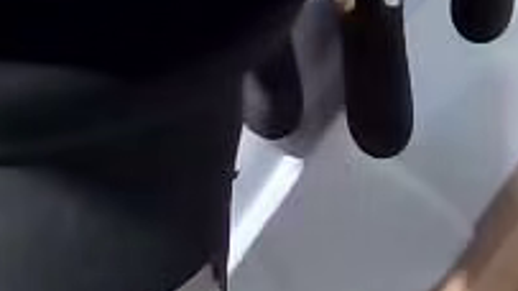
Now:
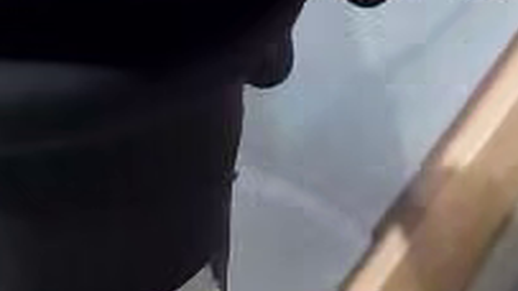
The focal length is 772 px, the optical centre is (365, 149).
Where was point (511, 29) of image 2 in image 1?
out of view
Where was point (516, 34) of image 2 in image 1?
out of view
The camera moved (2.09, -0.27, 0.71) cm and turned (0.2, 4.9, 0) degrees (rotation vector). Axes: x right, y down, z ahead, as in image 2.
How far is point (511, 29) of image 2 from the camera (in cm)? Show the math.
Same point in image 1: out of view, so can't triangulate
Estimated depth ≈ 43.4 cm
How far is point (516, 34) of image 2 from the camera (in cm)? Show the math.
Same point in image 1: out of view, so can't triangulate
Estimated depth ≈ 44.6 cm
